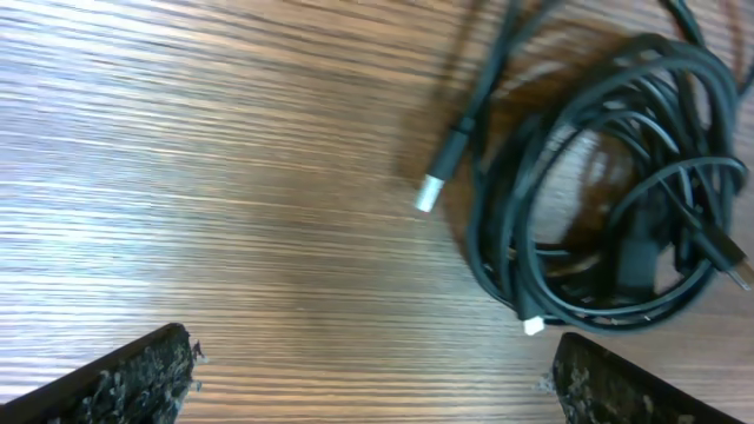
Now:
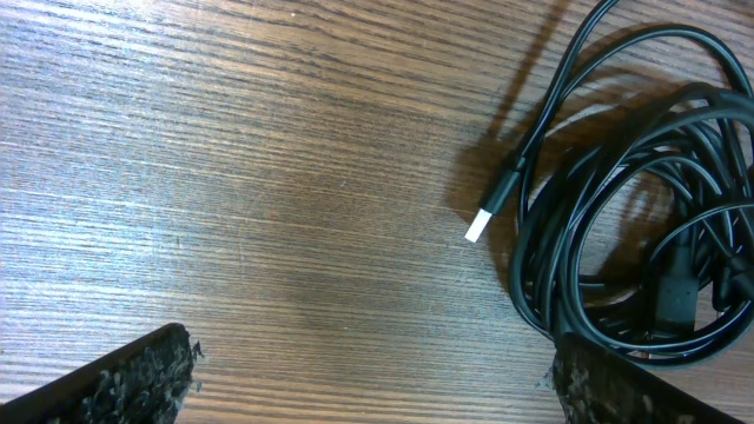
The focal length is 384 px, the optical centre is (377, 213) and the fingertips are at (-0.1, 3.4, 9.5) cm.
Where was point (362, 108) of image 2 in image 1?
[296, 73]
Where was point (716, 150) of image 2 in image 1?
[671, 105]
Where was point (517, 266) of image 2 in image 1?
[473, 237]
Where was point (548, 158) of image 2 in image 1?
[501, 120]
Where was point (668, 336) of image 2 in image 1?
[630, 300]
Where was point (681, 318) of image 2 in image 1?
[642, 281]
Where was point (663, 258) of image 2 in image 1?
[624, 222]
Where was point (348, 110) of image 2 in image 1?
[281, 74]
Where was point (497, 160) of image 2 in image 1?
[444, 124]
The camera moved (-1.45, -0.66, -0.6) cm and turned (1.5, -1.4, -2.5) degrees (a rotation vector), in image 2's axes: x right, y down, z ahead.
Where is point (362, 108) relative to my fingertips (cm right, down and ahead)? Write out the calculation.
Match in image 1: (296, 73)
Lens distortion: small
Corrected for the turn = (296, 73) rotated by (-1.5, 1.4, 2.5) degrees = (312, 82)
Parallax in x = 312 - 362 = -50 px
Pixels from centre = 312 - 377 = -65 px
Depth = (focal length * move right - pixels from centre * move ahead) / parallax = (384 * (-1.45) - (-65) * (-0.6)) / (-50) = (-556.8 - 39) / (-50) = -595.8 / (-50) = 11.9 cm
Right of the camera = (x - centre x) * depth / focal length = (362 - 377) * 11.9 / 384 = -0.5 cm
Down from the camera = (y - centre y) * depth / focal length = (108 - 213) * 11.9 / 384 = -3.3 cm
From the fingertips = (right, down, depth) - fingertips = (-0.5, -3.3, 11.9) - (-0.1, 3.4, 9.5) = (-0.4, -6.7, 2.4) cm
Between the fingers? no
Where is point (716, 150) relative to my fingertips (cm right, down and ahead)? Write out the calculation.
Match in image 1: (671, 105)
Lens distortion: small
Corrected for the turn = (671, 105) rotated by (-1.5, 1.4, 2.5) degrees = (688, 127)
Parallax in x = 688 - 716 = -28 px
Pixels from centre = 688 - 377 = 311 px
Depth = (focal length * move right - pixels from centre * move ahead) / parallax = (384 * (-1.45) - 311 * (-0.6)) / (-28) = (-556.8 - (-186.6)) / (-28) = -370.2 / (-28) = 13.2 cm
Right of the camera ~ 11.9 cm
Down from the camera ~ -2.2 cm
From the fingertips = (right, down, depth) - fingertips = (11.9, -2.2, 13.2) - (-0.1, 3.4, 9.5) = (12.0, -5.6, 3.7) cm
Between the fingers? no
